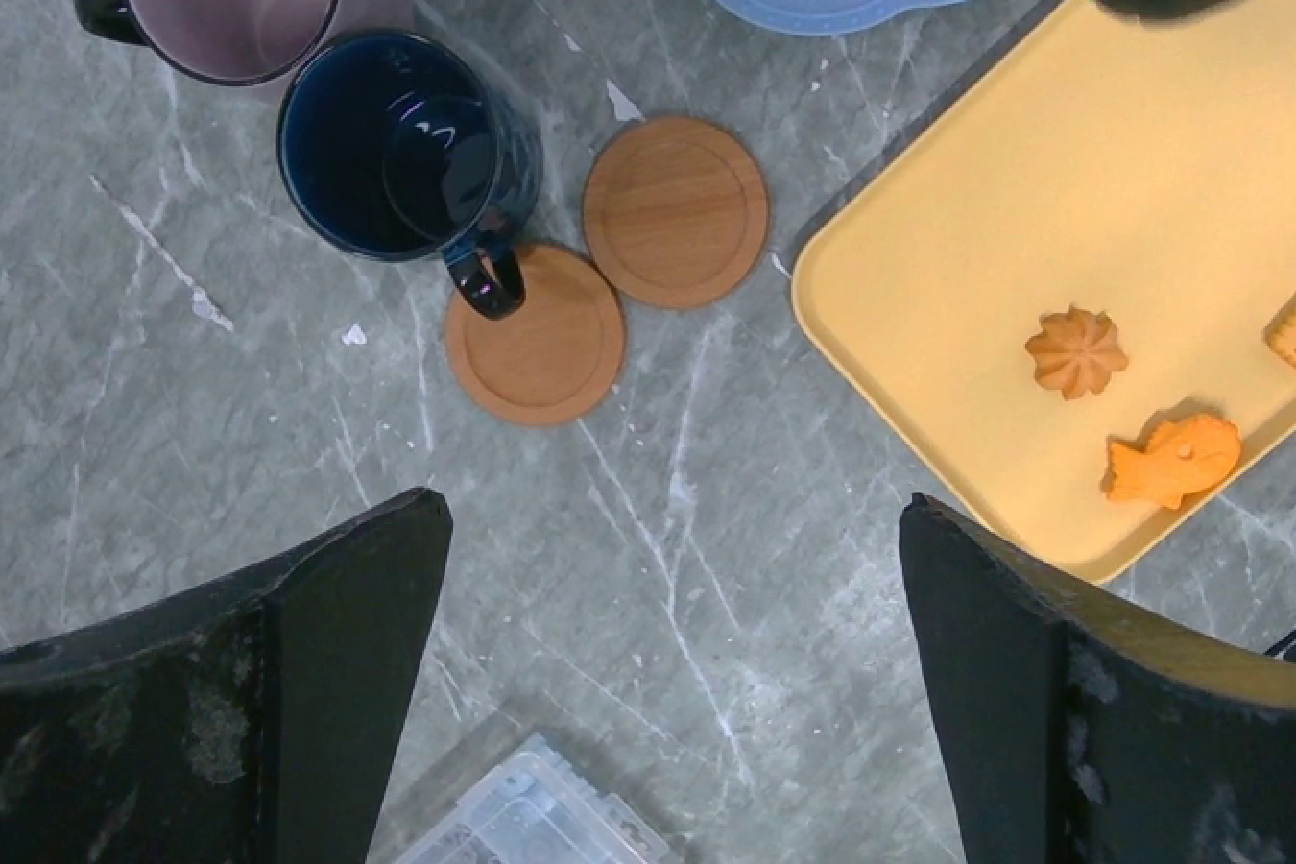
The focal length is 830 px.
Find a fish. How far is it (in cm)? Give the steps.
Position in the image: (1187, 459)
Edge pixels: (1174, 421), (1174, 507)
Size in the image = 507 - 421 = 86 px
Physical size ≈ 4.1 cm
Depth = focal length * physical size / size in the image = 830 * 4.1 / 86 = 39.6 cm
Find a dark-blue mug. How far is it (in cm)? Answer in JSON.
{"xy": [408, 143], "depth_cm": 39.9}
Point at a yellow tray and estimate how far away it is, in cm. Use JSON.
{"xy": [1170, 162], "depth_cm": 38.3}
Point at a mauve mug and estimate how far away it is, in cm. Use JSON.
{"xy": [233, 4], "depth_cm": 36.9}
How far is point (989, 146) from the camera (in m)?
0.387
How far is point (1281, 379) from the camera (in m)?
0.394
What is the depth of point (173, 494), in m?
0.442
